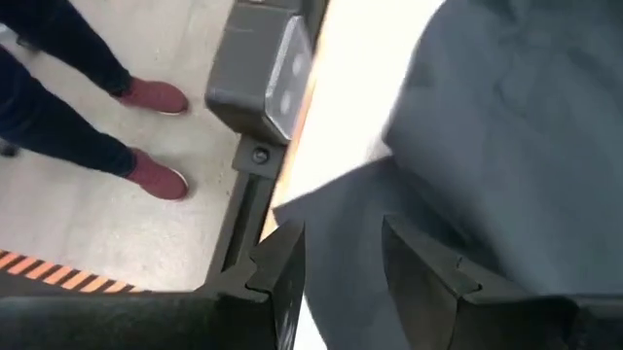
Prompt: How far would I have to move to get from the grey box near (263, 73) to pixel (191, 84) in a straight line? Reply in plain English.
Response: The straight-line distance between the grey box near (263, 73) and pixel (191, 84) is 109.5 cm.

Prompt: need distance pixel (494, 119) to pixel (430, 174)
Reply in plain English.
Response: The straight-line distance between pixel (494, 119) and pixel (430, 174) is 4.6 cm.

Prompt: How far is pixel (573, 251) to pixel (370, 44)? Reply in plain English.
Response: The straight-line distance between pixel (573, 251) and pixel (370, 44) is 14.4 cm.

